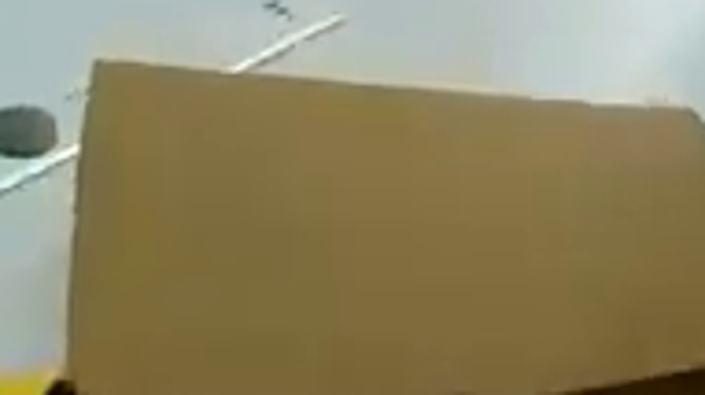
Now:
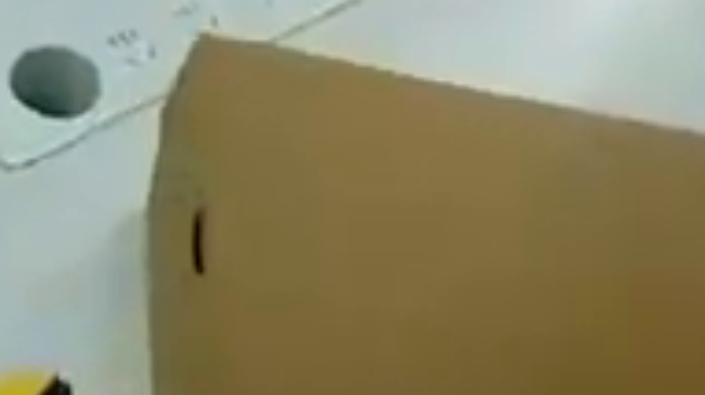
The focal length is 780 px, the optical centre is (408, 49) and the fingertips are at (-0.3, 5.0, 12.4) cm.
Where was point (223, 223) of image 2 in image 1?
[133, 217]
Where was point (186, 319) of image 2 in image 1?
[99, 295]
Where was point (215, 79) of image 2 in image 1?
[118, 95]
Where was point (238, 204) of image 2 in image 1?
[147, 201]
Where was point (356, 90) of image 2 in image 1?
[252, 94]
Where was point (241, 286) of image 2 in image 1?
[150, 266]
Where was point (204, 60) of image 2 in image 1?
[106, 80]
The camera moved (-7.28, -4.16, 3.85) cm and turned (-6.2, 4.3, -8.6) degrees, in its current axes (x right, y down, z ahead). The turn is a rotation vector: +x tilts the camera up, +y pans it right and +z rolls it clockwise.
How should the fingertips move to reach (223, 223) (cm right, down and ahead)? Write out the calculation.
Same point in image 1: (133, 217)
Lens distortion: too large to triangulate
Depth ≈ 19.0 cm
Right of the camera ≈ -4.7 cm
Down from the camera ≈ 4.4 cm
From the fingertips = (right, down, depth) − fingertips = (-4.7, 4.4, 19.0) − (-0.3, 5.0, 12.4) = (-4.4, -0.6, 6.6) cm
Between the fingers? no
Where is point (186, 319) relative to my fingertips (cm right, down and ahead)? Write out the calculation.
Same point in image 1: (99, 295)
Lens distortion: too large to triangulate
Depth ≈ 17.5 cm
Right of the camera ≈ -5.4 cm
Down from the camera ≈ 6.5 cm
From the fingertips = (right, down, depth) − fingertips = (-5.4, 6.5, 17.5) − (-0.3, 5.0, 12.4) = (-5.1, 1.5, 5.1) cm
Between the fingers? no
